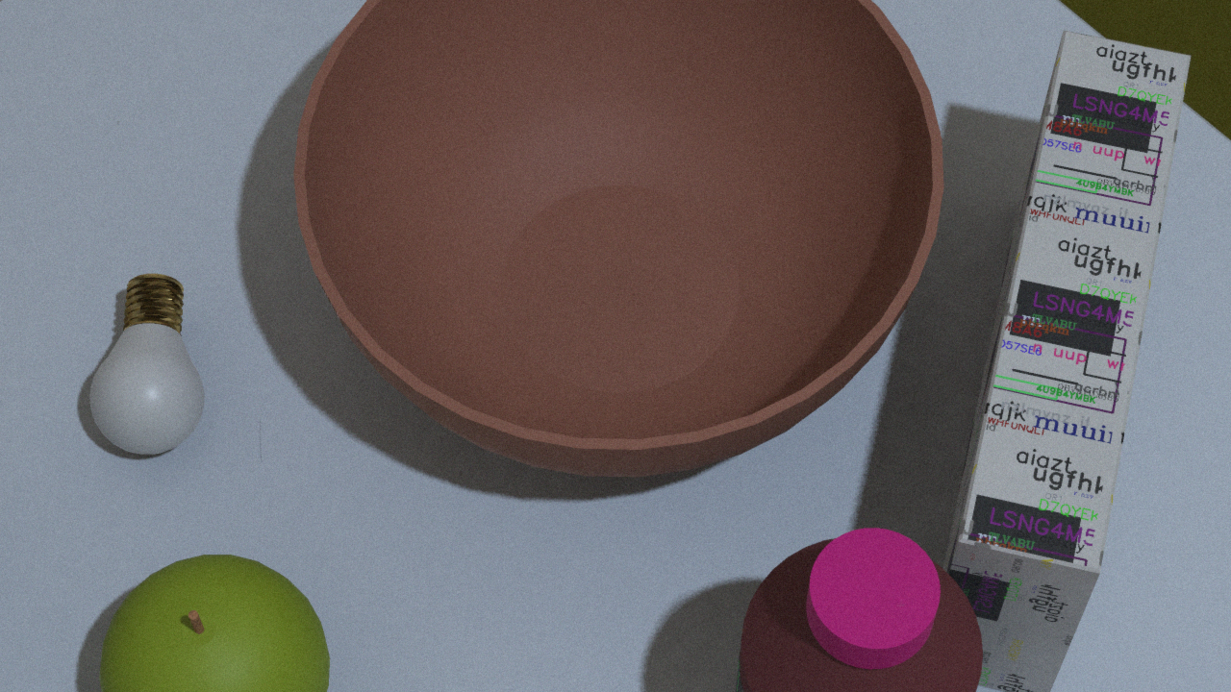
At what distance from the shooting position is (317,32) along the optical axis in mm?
798

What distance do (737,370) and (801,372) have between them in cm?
2.5

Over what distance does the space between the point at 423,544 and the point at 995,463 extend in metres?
0.177

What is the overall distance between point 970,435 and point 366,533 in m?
0.176

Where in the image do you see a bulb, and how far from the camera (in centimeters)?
(148, 373), 70.5 centimeters

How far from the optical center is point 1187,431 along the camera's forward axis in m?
0.729

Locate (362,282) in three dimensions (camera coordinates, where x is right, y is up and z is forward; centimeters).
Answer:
(-7.2, 1.8, 71.1)

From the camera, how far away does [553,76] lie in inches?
29.95

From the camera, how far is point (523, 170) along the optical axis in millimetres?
764

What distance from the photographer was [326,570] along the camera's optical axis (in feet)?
2.332

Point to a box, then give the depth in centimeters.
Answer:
(1065, 355), 63.8 centimeters

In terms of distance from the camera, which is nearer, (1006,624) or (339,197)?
(1006,624)

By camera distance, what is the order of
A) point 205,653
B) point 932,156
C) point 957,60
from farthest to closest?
point 957,60 → point 932,156 → point 205,653

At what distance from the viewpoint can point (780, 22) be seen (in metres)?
0.740

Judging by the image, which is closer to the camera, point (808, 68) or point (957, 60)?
point (808, 68)

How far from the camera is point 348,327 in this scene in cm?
66.1

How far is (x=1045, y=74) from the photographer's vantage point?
2.586 ft

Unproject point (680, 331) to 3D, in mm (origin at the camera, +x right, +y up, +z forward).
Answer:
(19, 4, 742)

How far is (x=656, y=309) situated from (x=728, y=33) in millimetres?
86
